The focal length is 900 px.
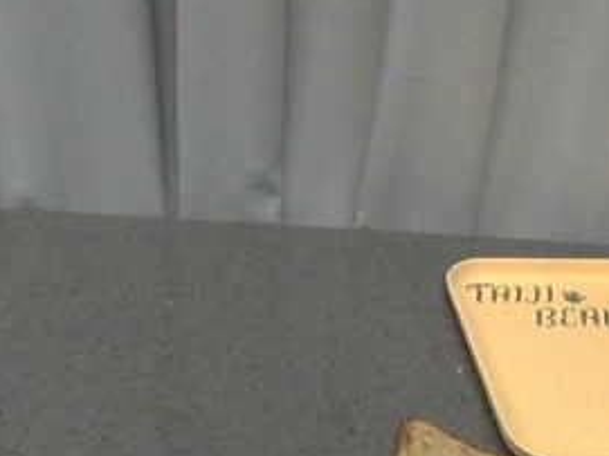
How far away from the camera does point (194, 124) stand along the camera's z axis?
70.4cm

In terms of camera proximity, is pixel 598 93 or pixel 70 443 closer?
pixel 70 443

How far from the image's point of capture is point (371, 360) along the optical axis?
0.58m

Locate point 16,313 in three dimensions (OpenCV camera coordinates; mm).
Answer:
(-197, 59, 615)

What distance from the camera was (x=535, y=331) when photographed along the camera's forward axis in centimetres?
61.9

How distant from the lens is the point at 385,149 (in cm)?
70.8

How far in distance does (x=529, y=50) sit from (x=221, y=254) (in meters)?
0.28

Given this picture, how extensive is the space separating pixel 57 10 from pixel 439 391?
0.39m

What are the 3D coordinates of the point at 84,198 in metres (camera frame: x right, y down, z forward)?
(-0.180, -0.023, 0.746)

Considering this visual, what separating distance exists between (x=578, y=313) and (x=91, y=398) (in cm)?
34.8

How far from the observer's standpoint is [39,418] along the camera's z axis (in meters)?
0.51

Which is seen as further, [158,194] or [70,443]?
[158,194]

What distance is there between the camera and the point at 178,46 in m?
0.68

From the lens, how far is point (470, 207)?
2.392 feet

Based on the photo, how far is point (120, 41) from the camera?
2.230 feet

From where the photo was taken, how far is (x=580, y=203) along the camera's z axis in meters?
0.72

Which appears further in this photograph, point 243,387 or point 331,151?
point 331,151

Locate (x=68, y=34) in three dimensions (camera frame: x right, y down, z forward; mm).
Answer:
(-173, -140, 680)

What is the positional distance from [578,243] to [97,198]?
0.40 meters

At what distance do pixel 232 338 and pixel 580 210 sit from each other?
1.031 feet

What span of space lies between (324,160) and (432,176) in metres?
0.09
